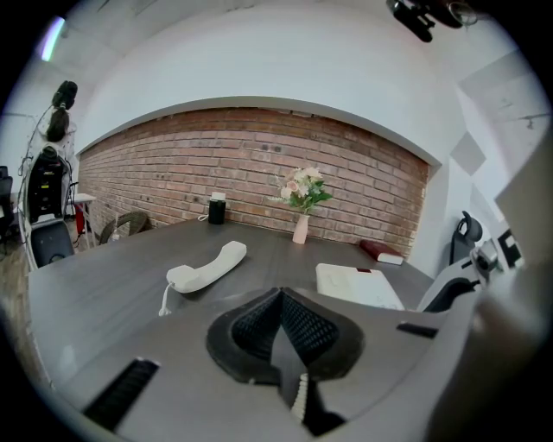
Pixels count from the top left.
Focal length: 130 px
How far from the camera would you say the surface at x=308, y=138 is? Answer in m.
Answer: 0.633 m
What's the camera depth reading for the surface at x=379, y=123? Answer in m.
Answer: 0.462 m
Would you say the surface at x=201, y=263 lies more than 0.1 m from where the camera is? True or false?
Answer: True
